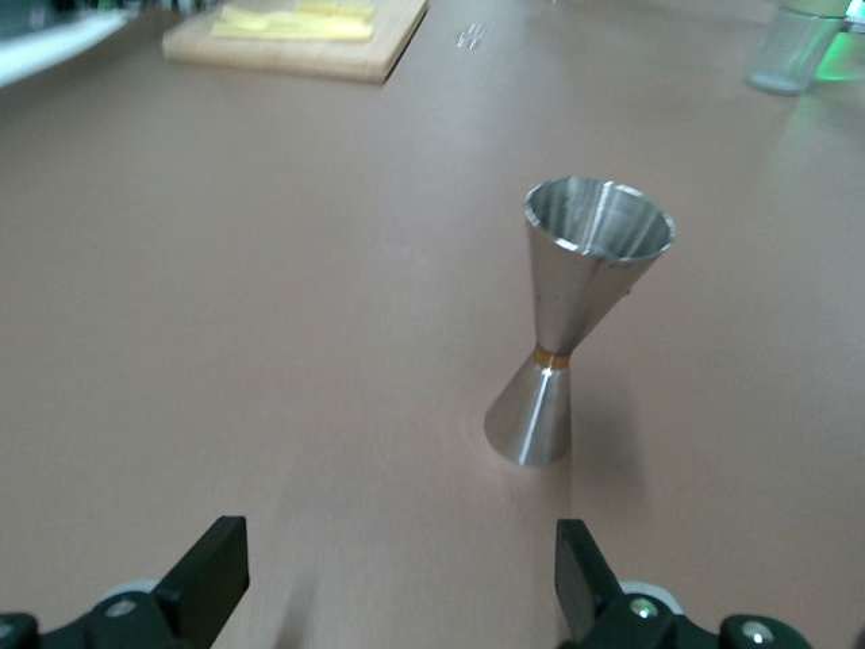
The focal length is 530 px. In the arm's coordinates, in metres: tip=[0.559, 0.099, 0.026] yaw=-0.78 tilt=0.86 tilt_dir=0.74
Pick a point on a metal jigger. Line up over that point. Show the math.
Metal jigger: at (596, 233)
Where the gripper would land: (404, 568)
Offset right in the image ≈ 0.065 m
Offset up in the image ≈ 0.081 m
Image right, in the arm's axes = (cos(yaw), sin(yaw)) = (cos(-0.78), sin(-0.78)) = (0.711, -0.703)
Image up, in the arm's axes = (-sin(yaw), cos(yaw)) = (0.703, 0.711)
Move = offset right * image right + offset up * image up = 0.065 * (0.711, -0.703) + 0.081 * (0.703, 0.711) = (0.103, 0.012) m
Target = tip + move = (0.559, 0.099) + (0.103, 0.012) = (0.662, 0.111) m
Distance to move = sqrt(0.103^2 + 0.012^2) = 0.104 m
Lined up before the move (within 0.02 m)? 0.104 >= 0.02, so no
